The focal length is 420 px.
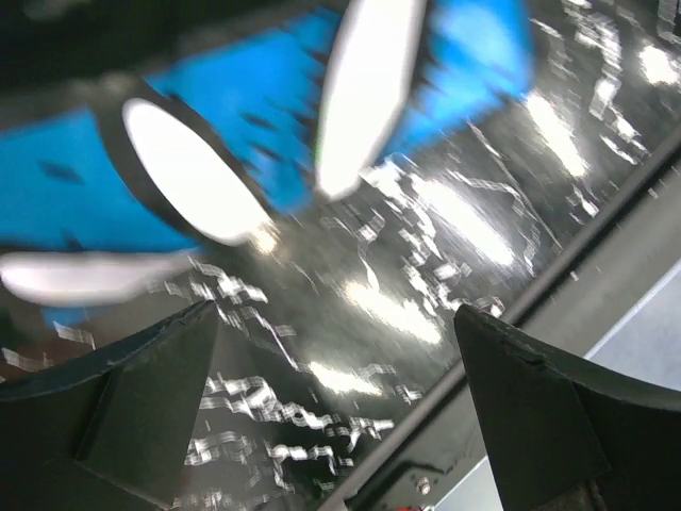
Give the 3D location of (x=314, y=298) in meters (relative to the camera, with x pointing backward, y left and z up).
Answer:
(-0.238, 0.016, -0.022)

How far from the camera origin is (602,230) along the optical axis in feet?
1.053

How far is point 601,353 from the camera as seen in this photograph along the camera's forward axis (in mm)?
427

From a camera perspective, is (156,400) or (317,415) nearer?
(156,400)

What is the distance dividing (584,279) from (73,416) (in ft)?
1.210

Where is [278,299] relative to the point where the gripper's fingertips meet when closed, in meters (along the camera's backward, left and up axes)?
(-0.079, 0.033, -0.003)

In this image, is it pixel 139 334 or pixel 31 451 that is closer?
pixel 31 451

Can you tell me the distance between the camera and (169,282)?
197 millimetres

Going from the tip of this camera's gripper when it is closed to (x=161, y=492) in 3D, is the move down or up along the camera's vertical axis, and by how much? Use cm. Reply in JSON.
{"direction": "down", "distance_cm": 3.9}

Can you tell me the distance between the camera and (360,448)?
33.9 cm

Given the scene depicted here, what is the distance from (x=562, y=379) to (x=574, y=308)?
31.8 cm

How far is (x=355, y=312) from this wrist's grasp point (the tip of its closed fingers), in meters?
0.109

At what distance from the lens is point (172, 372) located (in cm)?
11.0

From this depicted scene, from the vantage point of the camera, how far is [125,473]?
8.6 cm

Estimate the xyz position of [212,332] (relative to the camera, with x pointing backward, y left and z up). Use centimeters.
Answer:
(-14.4, 4.5, -2.5)

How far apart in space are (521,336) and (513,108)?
164 millimetres

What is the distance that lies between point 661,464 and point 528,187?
0.231 metres

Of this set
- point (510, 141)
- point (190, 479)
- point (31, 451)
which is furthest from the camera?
point (190, 479)

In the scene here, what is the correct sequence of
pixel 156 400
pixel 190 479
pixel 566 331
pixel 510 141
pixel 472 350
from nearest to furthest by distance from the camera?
pixel 156 400, pixel 472 350, pixel 510 141, pixel 190 479, pixel 566 331

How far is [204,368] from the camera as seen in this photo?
13.6 centimetres

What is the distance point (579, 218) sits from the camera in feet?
0.985

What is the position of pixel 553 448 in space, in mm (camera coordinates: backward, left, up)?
(-83, -43, -38)

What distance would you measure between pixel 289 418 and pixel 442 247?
15.4 cm

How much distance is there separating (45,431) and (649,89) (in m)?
0.342

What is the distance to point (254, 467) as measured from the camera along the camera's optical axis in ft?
0.971

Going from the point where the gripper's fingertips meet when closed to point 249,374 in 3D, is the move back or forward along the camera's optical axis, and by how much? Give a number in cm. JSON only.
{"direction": "forward", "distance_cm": 9.9}
